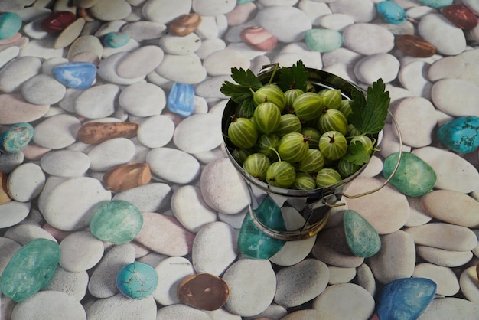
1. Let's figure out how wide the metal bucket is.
About 0.111 m.
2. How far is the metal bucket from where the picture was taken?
Somewhere near 0.467 m.
